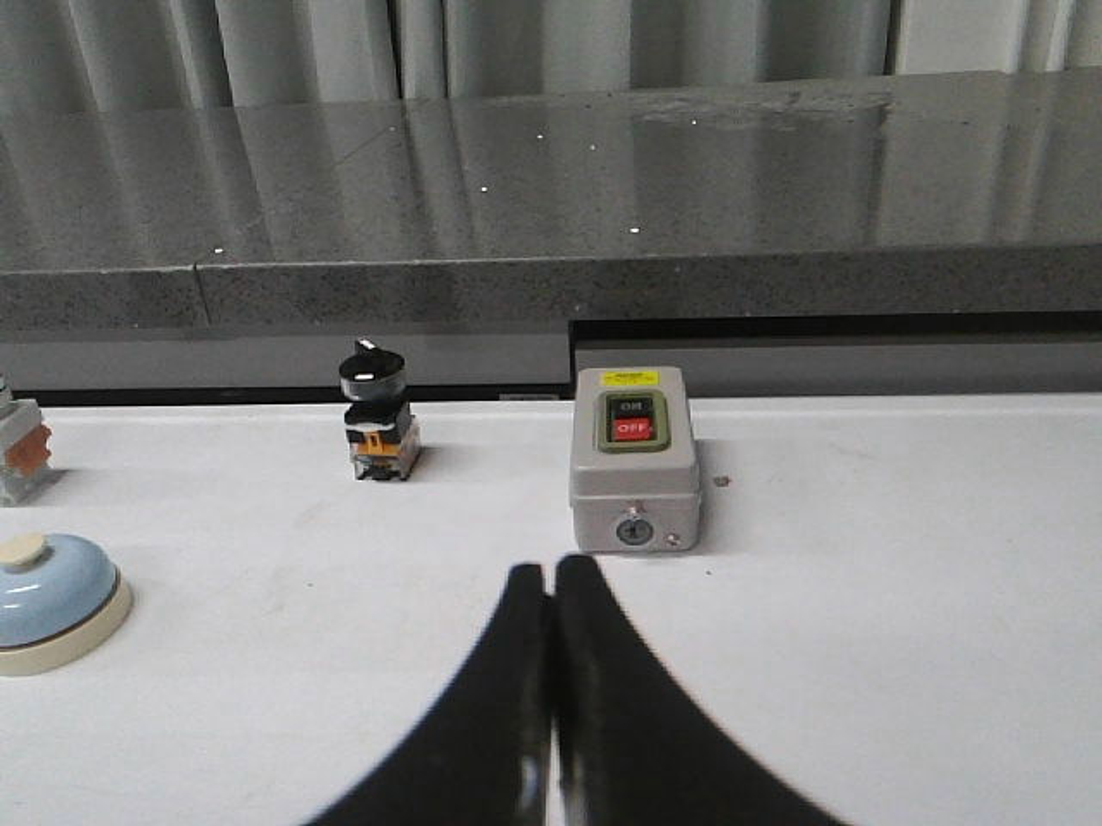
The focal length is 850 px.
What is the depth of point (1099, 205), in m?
0.509
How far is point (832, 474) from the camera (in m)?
0.445
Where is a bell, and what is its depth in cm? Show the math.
Location: (47, 599)
Edges: (67, 534), (67, 663)
Apparent size = 663 - 534 = 129 px
Actual size ≈ 5.5 cm
Distance from the camera = focal length × actual size / apparent size = 850 × 5.5 / 129 = 36.2 cm
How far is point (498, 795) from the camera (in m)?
0.063
